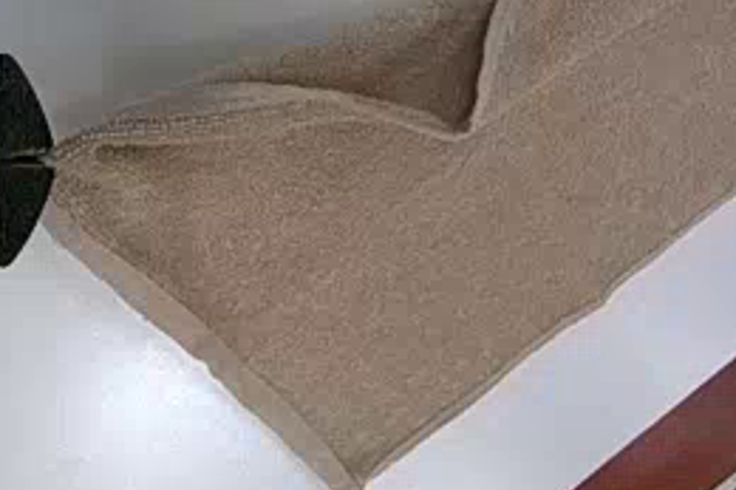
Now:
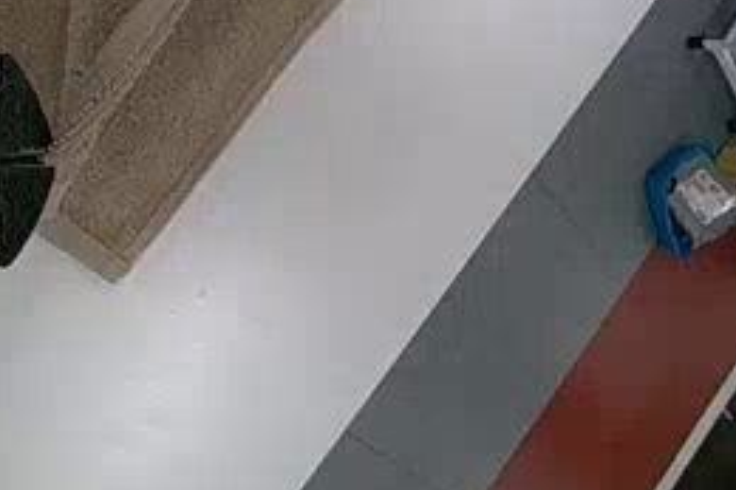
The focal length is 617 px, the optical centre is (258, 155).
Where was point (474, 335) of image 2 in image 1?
hidden
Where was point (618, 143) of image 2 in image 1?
hidden
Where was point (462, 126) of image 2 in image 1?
[651, 350]
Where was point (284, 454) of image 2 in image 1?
out of view
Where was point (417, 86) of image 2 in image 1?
[625, 316]
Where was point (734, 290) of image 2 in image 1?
out of view
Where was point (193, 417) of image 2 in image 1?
out of view
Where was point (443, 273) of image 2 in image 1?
[588, 466]
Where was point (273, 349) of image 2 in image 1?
out of view
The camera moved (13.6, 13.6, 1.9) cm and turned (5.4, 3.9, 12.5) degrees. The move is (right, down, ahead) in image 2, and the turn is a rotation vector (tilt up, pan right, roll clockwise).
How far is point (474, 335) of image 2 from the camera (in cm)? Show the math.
In image 1: hidden, so can't triangulate
Depth ≈ 165.4 cm
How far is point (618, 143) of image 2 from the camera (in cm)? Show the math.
In image 1: hidden, so can't triangulate
Depth ≈ 174.1 cm
